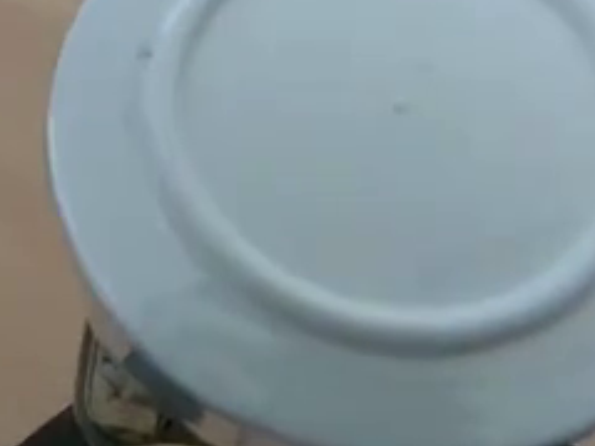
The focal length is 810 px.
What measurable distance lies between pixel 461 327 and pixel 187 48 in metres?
0.025

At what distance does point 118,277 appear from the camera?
0.167ft

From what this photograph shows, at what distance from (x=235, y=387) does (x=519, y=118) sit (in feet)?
0.083

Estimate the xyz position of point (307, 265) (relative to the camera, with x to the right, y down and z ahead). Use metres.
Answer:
(0.000, 0.003, 0.049)

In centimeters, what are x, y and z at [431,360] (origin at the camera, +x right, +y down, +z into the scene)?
(0.8, 0.8, 5.0)

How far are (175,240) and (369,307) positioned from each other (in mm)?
13

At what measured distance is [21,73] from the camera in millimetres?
288

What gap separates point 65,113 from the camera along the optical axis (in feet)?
0.183

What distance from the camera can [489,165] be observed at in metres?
0.053

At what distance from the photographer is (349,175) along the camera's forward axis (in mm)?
52

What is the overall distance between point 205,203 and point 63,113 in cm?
1.4

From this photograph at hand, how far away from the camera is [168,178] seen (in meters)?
0.051

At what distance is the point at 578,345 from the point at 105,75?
36 millimetres

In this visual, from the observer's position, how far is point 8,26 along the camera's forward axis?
0.303m

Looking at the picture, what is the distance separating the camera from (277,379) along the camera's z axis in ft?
0.163

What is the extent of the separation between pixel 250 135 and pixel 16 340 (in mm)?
195

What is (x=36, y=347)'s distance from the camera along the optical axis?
0.738ft

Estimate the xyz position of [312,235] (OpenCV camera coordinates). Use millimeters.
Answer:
(1, 1, 50)
